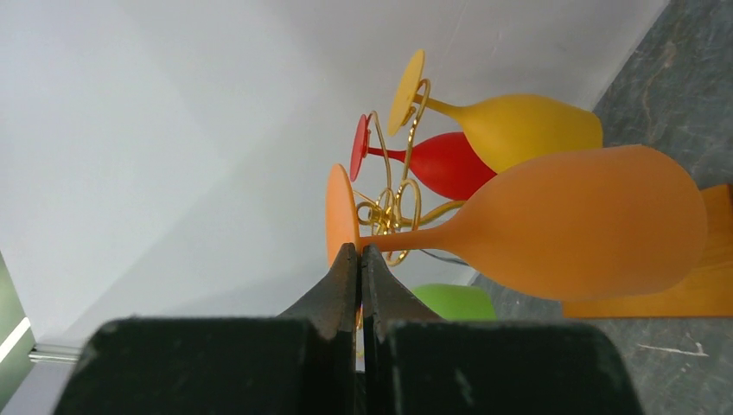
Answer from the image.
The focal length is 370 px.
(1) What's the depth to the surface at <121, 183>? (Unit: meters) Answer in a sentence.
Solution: The distance between the lens and the surface at <121, 183> is 0.647 m.
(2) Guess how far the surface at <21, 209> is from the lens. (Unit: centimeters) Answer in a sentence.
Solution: Along the camera's viewing axis, the surface at <21, 209> is 67.5 cm out.
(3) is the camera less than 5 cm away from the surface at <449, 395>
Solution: Yes
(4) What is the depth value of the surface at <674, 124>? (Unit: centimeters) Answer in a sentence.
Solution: Along the camera's viewing axis, the surface at <674, 124> is 42.5 cm out.
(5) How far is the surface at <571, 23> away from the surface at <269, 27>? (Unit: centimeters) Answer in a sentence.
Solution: The 3D distance between the surface at <571, 23> and the surface at <269, 27> comes to 41.0 cm.
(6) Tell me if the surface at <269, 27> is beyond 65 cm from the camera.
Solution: No
